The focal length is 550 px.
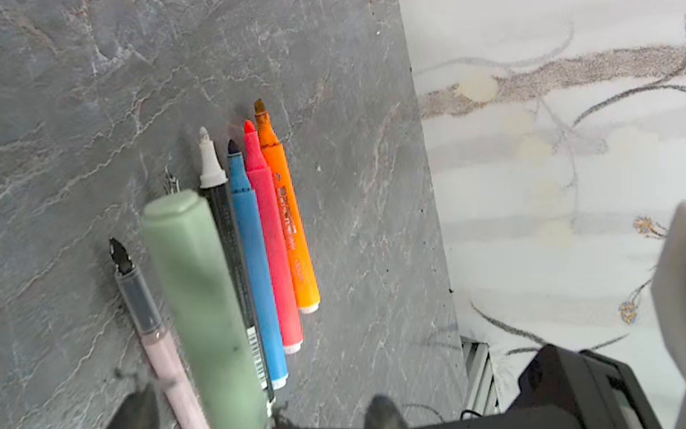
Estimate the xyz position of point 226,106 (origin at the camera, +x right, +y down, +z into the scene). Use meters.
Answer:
(-0.063, -0.054, 0.286)

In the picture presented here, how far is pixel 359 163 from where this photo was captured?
1.489 ft

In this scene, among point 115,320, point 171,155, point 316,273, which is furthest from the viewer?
point 316,273

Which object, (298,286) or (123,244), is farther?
(298,286)

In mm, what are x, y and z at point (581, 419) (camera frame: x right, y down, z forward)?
(57, 46, 160)

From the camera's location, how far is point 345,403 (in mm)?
396

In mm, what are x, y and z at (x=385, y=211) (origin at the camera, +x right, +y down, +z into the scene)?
(34, -6, 501)

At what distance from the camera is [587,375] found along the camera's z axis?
0.570ft

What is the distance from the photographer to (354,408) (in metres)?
0.412

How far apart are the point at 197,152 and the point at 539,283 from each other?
0.579 m

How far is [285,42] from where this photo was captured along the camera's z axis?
0.350 metres

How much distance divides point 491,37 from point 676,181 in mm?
238

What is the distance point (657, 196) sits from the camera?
66.8 centimetres

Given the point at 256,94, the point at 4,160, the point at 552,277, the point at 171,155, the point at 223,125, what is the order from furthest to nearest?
the point at 552,277, the point at 256,94, the point at 223,125, the point at 171,155, the point at 4,160

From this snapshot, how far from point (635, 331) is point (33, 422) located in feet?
2.275

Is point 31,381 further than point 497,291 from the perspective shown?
No

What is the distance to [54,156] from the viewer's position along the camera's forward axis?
7.26 inches

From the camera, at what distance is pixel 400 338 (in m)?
0.507

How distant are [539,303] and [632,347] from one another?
10.2cm

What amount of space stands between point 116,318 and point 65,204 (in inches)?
1.88

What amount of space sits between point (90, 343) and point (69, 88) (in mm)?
89

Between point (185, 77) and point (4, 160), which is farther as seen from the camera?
point (185, 77)

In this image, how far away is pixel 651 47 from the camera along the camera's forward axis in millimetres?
621
